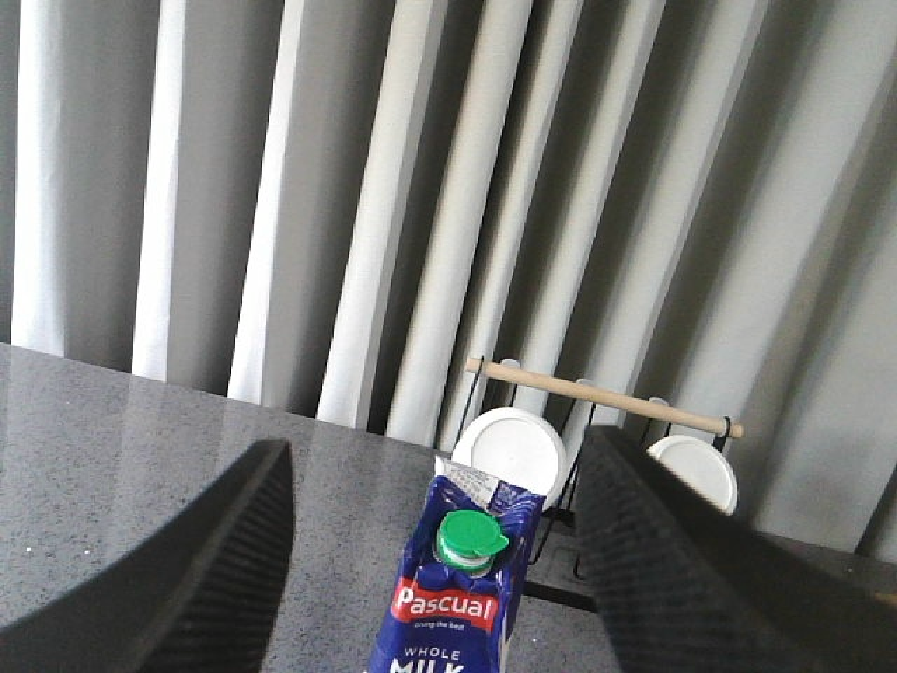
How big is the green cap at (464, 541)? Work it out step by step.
Actual size ≈ 3.5 cm
Endpoints: (437, 541), (508, 541)
Apparent size = 508 - 437 = 71 px
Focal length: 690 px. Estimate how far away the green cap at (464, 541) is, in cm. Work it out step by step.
Depth = focal length * actual size / apparent size = 690 * 3.5 / 71 = 34.0 cm
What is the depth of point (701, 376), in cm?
76.8
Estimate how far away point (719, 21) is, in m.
0.643
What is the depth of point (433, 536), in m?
0.350
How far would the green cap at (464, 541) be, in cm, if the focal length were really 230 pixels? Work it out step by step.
Depth = focal length * actual size / apparent size = 230 * 3.5 / 71 = 11.3 cm
